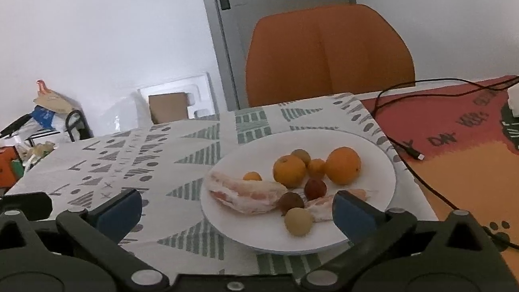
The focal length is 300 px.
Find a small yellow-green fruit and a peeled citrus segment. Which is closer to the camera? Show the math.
Small yellow-green fruit: at (299, 221), depth ≈ 25.7 cm
Peeled citrus segment: at (247, 196), depth ≈ 29.4 cm
Depths: 25.7 < 29.4
Answer: small yellow-green fruit
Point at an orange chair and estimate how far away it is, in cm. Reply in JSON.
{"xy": [327, 52], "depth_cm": 79.3}
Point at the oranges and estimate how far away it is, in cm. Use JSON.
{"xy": [343, 166], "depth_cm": 30.0}
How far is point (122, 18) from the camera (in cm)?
163.6
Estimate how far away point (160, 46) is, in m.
1.707
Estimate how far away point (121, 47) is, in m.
1.707
